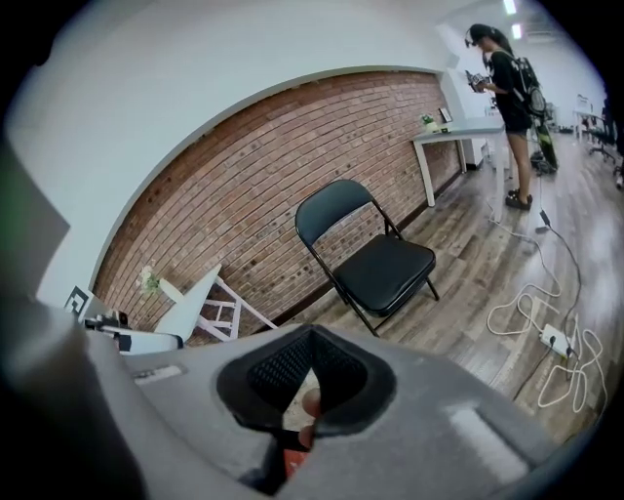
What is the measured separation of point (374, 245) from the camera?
785 millimetres

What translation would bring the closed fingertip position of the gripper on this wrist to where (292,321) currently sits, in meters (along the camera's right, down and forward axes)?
(-0.175, 0.547, 1.076)

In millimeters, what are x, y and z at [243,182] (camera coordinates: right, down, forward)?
(-422, -408, 786)

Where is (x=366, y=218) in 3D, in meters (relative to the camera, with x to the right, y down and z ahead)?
(0.420, -0.266, 1.157)

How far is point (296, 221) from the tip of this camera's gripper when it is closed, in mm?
624

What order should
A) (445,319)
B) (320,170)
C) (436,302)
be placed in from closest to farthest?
(445,319) → (436,302) → (320,170)

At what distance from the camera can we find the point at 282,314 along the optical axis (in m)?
1.197

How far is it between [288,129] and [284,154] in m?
0.168

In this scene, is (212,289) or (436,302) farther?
(212,289)

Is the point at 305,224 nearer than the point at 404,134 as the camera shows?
Yes

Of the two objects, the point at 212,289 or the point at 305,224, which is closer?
the point at 305,224

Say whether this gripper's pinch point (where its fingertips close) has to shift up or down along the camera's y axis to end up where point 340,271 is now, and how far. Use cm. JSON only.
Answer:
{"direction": "down", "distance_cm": 5.8}

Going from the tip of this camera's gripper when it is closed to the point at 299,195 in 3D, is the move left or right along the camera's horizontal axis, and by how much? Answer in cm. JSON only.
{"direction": "left", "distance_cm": 8.8}

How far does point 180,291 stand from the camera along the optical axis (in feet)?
2.774

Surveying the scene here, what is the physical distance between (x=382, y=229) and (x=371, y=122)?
89.8cm

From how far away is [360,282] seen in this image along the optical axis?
640mm

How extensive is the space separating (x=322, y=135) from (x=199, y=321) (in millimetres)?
1216

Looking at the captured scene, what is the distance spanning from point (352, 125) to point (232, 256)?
4.067 ft

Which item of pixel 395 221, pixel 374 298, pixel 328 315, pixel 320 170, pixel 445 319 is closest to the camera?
pixel 374 298

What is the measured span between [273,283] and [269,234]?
375 millimetres

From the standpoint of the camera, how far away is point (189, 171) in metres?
0.651

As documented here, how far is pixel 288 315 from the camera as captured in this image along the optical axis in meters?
1.210

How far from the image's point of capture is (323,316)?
3.546 feet

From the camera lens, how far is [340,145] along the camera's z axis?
892 millimetres

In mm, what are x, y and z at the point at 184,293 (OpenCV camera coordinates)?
(-948, 311, 860)

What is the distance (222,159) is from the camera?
69.9 centimetres

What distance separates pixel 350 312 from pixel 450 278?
71.3cm
